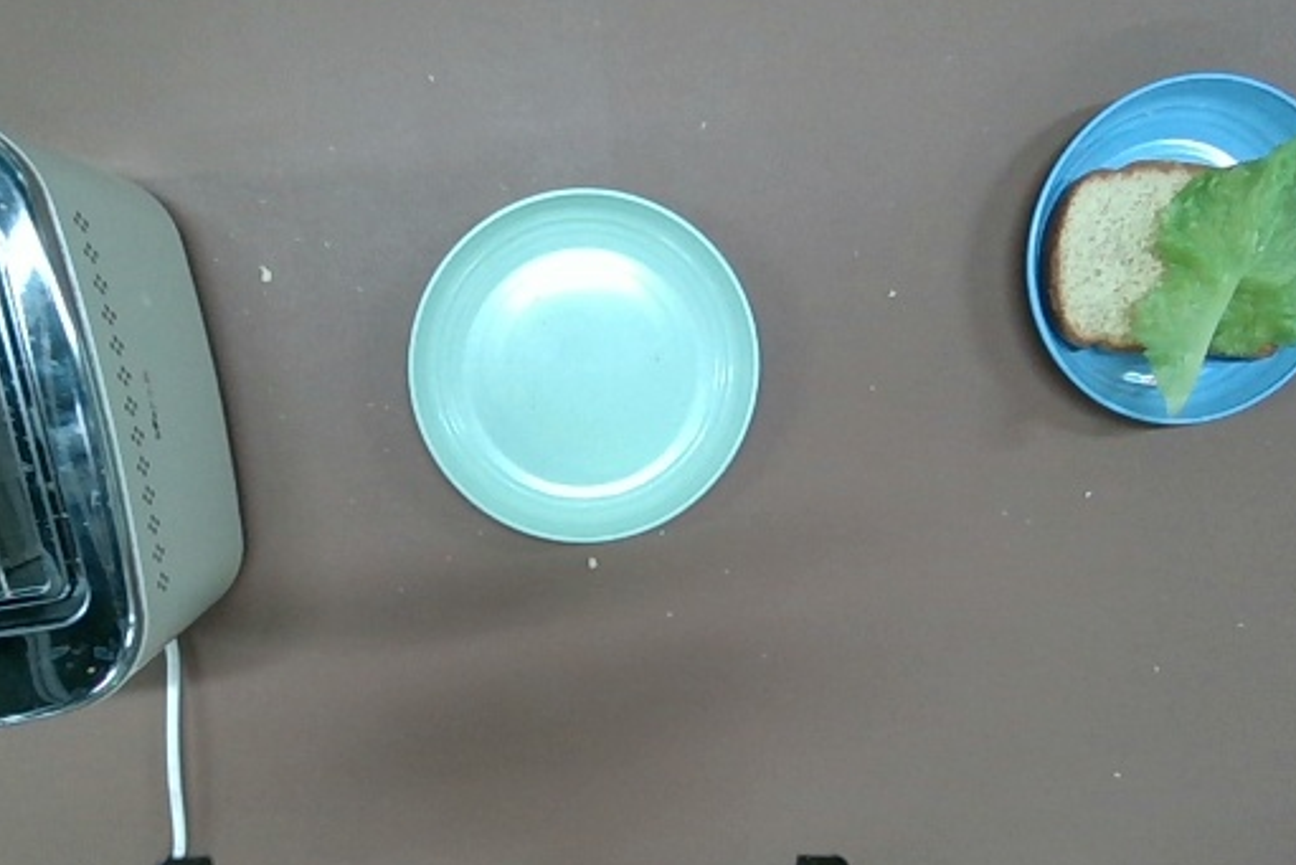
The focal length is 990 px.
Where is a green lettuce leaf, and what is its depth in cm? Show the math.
Location: (1254, 229)
Opposite edges: (1194, 177), (1275, 347)
Span in pixels = sqrt((1275 - 1194)**2 + (347 - 177)**2) = 188 px
True span ~ 11.0 cm
Distance from the camera = focal length * true span / span in pixels = 990 * 11.0 / 188 = 57.9 cm
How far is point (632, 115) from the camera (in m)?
0.56
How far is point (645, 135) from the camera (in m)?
0.56
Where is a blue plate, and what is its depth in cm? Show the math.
Location: (1208, 115)
Opposite edges: (1192, 74), (1192, 422)
Span in pixels = 422 - 74 = 348 px
True span ~ 19.9 cm
Distance from the camera = focal length * true span / span in pixels = 990 * 19.9 / 348 = 56.6 cm
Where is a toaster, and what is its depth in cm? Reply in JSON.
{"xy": [13, 290], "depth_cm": 38.1}
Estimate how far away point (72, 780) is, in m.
0.60
